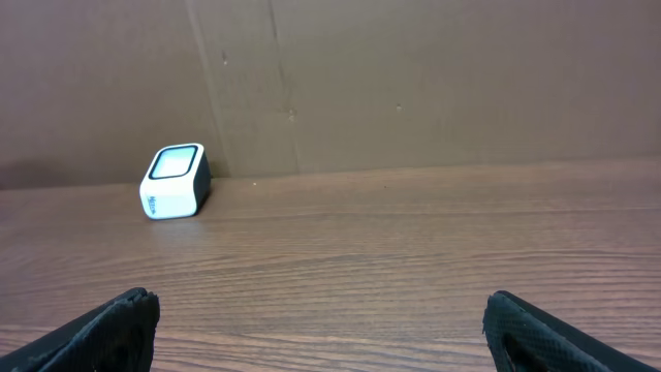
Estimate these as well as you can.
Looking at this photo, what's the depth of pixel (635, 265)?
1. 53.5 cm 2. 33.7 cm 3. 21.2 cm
2
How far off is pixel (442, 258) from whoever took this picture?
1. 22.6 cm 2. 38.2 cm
2
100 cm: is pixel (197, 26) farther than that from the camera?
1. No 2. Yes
1
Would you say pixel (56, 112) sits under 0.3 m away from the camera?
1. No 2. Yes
1
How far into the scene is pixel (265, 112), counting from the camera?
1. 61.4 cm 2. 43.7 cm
1
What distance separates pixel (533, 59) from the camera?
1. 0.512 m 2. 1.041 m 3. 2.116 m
1
